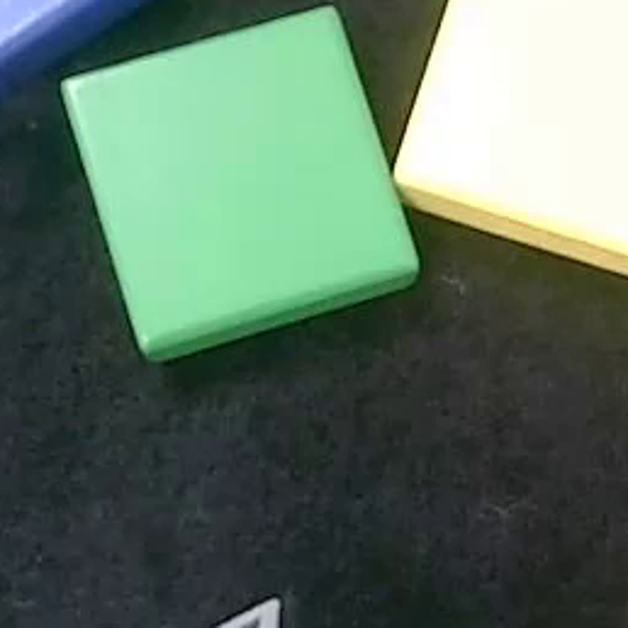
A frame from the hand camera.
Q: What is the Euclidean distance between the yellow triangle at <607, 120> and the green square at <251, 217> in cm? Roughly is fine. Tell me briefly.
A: That's roughly 5 cm.
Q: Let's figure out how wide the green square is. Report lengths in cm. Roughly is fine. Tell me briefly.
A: About 3 cm.
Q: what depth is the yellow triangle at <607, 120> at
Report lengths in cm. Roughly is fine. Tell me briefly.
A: About 14 cm from the camera.
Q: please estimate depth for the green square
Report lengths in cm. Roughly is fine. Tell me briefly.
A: The camera is 13 cm from the green square.
